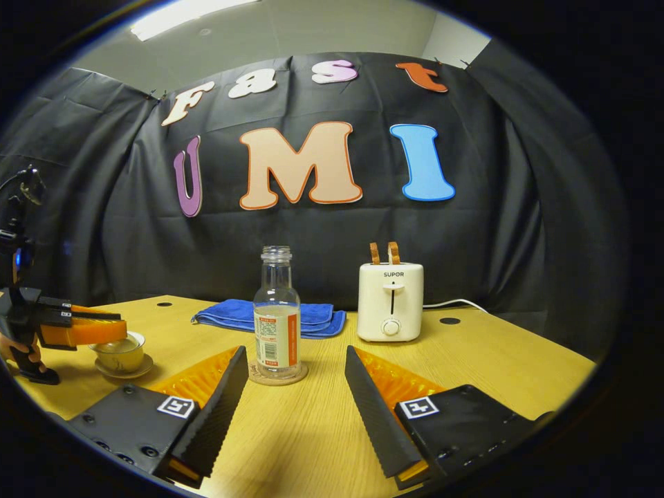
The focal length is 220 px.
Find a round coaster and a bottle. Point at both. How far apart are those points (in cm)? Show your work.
Round coaster: at (256, 377), depth ≈ 25.6 cm
Bottle: at (277, 301), depth ≈ 25.7 cm
Difference across the image ≈ 13.4 cm
Depth difference = 25.7 − 25.6 = 0.1 cm
Distance = √(difference across the image² + depth difference²) = √(13.4² + 0.1²) = 13.4 cm
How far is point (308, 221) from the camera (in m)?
0.631
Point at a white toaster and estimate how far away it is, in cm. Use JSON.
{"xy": [391, 282], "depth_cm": 36.1}
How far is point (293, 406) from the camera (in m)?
0.196
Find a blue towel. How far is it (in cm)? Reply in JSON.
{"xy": [232, 313], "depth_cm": 52.5}
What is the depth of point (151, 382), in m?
0.193
